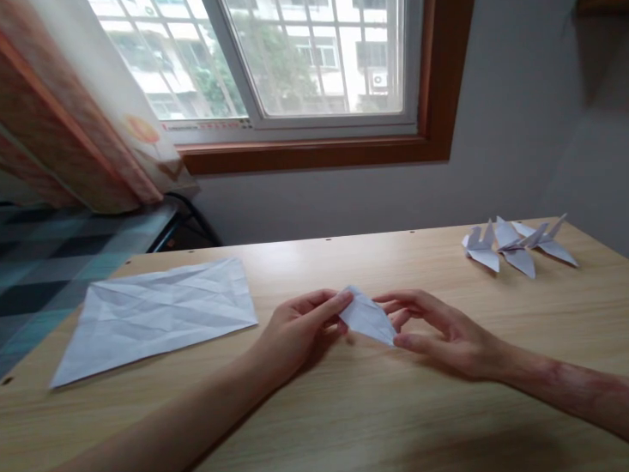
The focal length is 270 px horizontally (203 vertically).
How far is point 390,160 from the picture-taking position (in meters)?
1.051

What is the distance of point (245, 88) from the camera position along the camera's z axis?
1032 millimetres

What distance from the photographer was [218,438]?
0.269 m

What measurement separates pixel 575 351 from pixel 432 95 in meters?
1.031

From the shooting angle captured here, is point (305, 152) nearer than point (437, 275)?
No

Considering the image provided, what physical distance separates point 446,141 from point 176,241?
1015 mm

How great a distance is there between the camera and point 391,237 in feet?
1.810

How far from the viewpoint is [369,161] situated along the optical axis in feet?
3.531

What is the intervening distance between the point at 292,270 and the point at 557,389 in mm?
421

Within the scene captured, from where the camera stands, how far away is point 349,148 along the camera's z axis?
3.509ft

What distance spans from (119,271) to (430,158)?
39.14 inches

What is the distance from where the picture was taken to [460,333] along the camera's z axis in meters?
0.236

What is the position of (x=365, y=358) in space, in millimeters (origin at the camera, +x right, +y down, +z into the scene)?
(59, 196, 312)

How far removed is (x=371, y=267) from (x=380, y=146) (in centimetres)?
77.6

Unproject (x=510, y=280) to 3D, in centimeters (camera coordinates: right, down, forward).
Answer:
(31.3, 9.4, 37.3)

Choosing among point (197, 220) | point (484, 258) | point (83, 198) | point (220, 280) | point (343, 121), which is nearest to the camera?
point (484, 258)

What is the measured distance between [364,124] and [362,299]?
0.998m

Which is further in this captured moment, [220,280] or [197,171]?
[197,171]

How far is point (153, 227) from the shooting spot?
3.249ft

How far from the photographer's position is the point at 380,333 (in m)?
0.264

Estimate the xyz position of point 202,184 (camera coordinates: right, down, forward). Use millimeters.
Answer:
(-367, -233, 1150)

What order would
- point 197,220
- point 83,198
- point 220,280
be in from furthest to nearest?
point 197,220 → point 83,198 → point 220,280

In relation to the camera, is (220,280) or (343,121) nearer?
(220,280)
